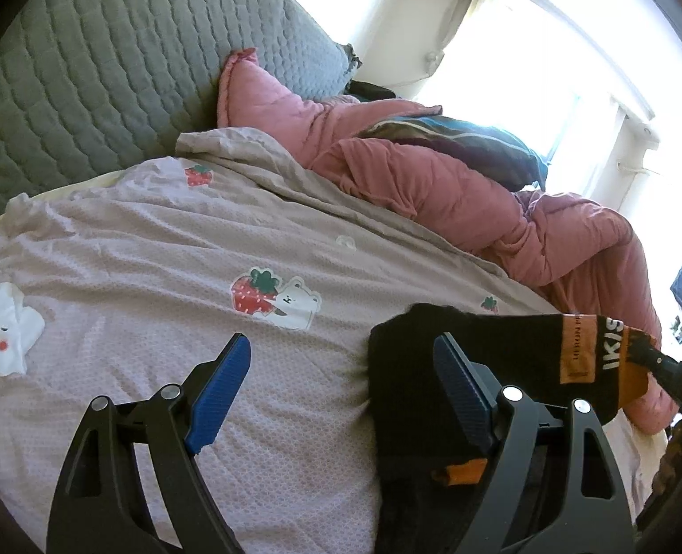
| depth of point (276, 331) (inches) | 9.6 |
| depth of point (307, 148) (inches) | 21.2 |
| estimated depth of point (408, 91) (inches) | 83.6 |
